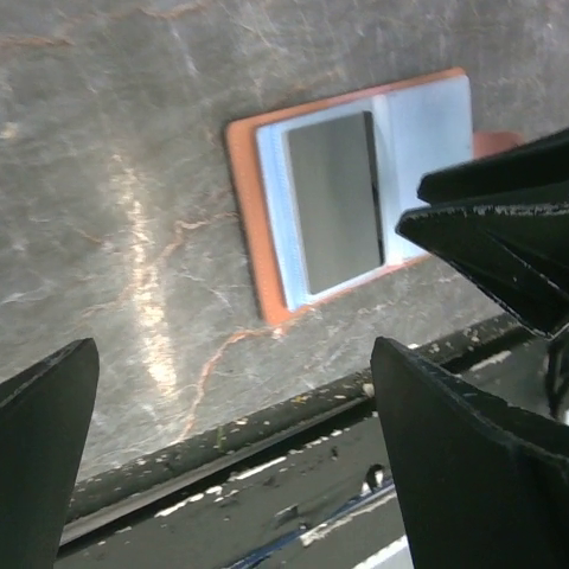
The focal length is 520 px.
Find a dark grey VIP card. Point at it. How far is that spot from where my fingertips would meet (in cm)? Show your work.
Where the fingertips would meet: at (233, 350), depth ≈ 14.9 cm
Dark grey VIP card: at (331, 147), depth ≈ 25.4 cm
Forward = object depth - fingertip depth = 25.4 - 14.9 = 10.5 cm
Right of the fingertips ≈ 4.7 cm
Down from the fingertips ≈ -8.7 cm
Distance = sqrt(forward^2 + right^2 + down^2) = sqrt(10.5^2 + 4.7^2 + (-8.7)^2) = 14.4 cm
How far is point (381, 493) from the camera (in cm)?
35.1
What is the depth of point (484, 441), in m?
0.08
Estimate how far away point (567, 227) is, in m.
0.19
